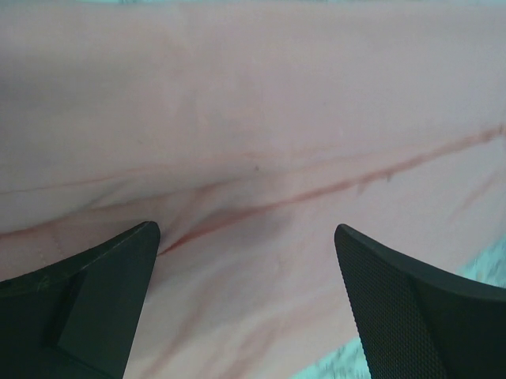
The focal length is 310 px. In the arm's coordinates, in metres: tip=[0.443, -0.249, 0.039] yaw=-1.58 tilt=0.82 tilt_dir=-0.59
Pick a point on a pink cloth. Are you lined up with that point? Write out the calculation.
Pink cloth: at (248, 126)
Spot straight below the gripper: (223, 217)
Error right in the picture ≈ 0.014 m
Error up in the picture ≈ 0.048 m
Picture right, in the arm's axes = (cos(yaw), sin(yaw)) = (cos(-1.58), sin(-1.58)) = (-0.009, -1.000)
Picture up, in the arm's axes = (-sin(yaw), cos(yaw)) = (1.000, -0.009)
Move = error right · picture right + error up · picture up = 0.014 · (-0.009, -1.000) + 0.048 · (1.000, -0.009) = (0.048, -0.014) m
New position = tip + move = (0.443, -0.249) + (0.048, -0.014) = (0.491, -0.263) m
Length of the move = √(0.048² + (-0.014)²) = 0.050 m
Lined up (within 0.02 m)? 0.050 ≥ 0.02, so no
